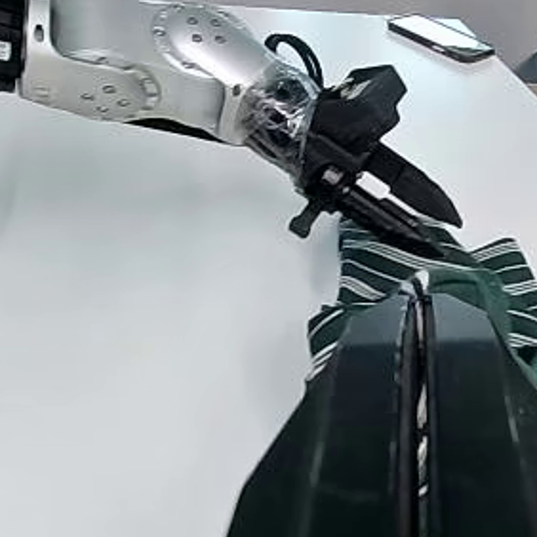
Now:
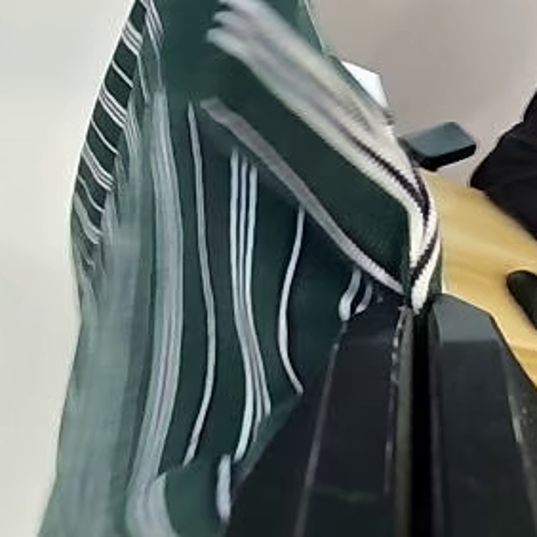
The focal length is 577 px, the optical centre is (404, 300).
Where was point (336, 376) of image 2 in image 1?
on the gripper
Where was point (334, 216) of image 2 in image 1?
moved
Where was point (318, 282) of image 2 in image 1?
moved
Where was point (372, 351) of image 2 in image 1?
on the gripper
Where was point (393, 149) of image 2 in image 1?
moved
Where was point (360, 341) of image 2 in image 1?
on the gripper
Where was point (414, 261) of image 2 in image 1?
moved
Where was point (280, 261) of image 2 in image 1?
moved
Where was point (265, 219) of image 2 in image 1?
moved
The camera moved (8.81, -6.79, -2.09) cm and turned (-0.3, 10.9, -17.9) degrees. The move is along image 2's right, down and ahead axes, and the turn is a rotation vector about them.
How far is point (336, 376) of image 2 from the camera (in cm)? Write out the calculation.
In image 1: it moves with the camera, so can't triangulate
Estimated depth ≈ 7.1 cm
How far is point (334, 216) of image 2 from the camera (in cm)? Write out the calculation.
In image 1: it moved, so can't triangulate
Estimated depth ≈ 10.3 cm
